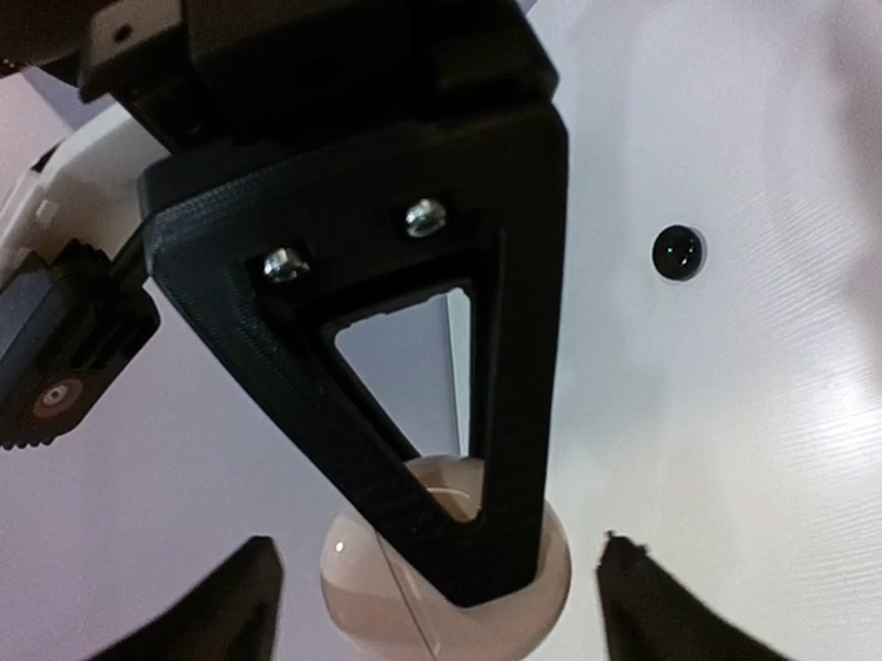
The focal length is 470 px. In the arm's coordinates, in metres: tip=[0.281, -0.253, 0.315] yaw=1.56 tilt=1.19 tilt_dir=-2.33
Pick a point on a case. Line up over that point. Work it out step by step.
Case: at (365, 580)
Going straight down, the gripper lands at: (833, 453)
Gap right in the picture: about 0.010 m, ignoring height (the point only appears left of the landing spot because of the viewpoint)
Gap up in the picture: about 0.002 m
Picture right, in the arm's axes = (cos(yaw), sin(yaw)) = (cos(1.56), sin(1.56)) = (0.011, 1.000)
Picture up, in the arm's axes = (-sin(yaw), cos(yaw)) = (-1.000, 0.011)
Move = gap right * picture right + gap up * picture up = 0.010 * (0.011, 1.000) + 0.002 * (-1.000, 0.011) = (-0.002, 0.010) m
Goal = tip + move = (0.281, -0.253) + (-0.002, 0.010) = (0.279, -0.243) m
Distance to move = sqrt((-0.002)^2 + 0.010^2) = 0.010 m
Lined up to begin with (within 0.02 m)? 0.010 < 0.02, so yes
